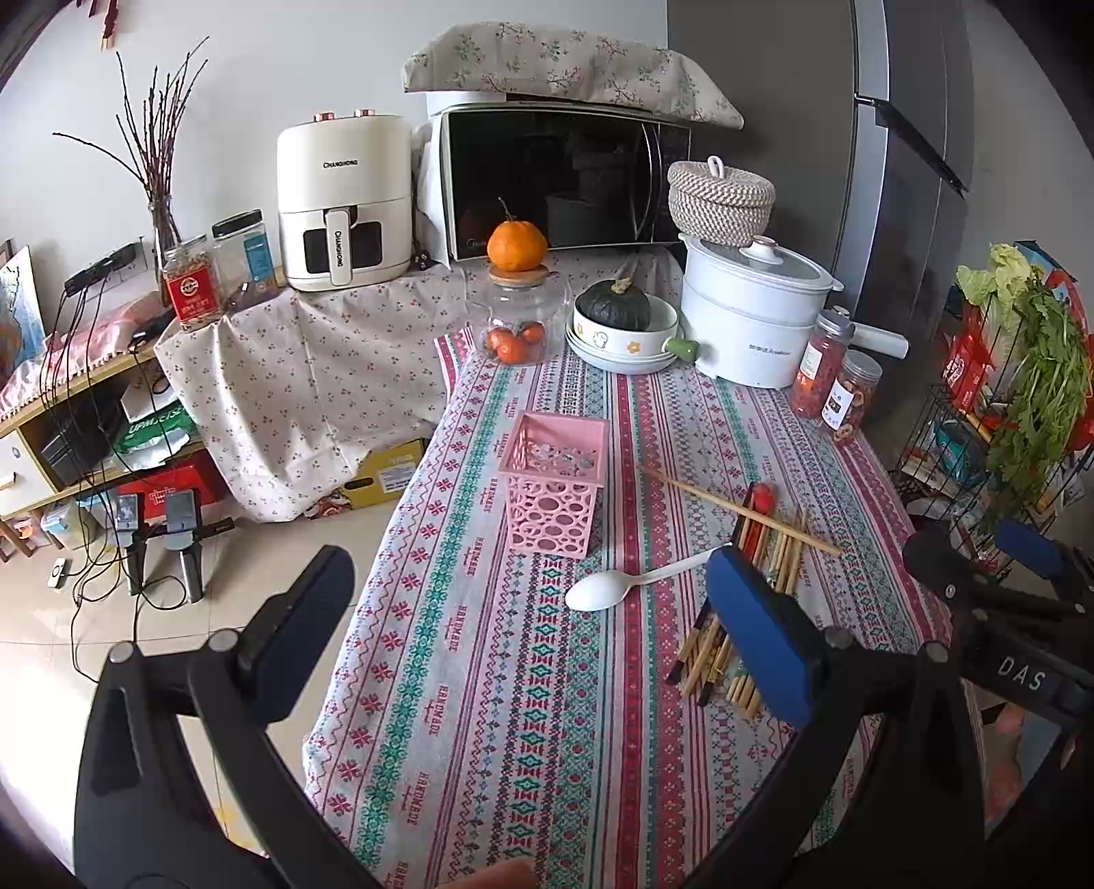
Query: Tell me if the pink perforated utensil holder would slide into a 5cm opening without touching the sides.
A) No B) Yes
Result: A
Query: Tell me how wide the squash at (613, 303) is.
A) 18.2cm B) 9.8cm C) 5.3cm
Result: B
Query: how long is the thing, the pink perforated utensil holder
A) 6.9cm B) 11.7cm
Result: B
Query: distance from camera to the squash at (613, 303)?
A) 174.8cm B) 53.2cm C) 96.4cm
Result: B
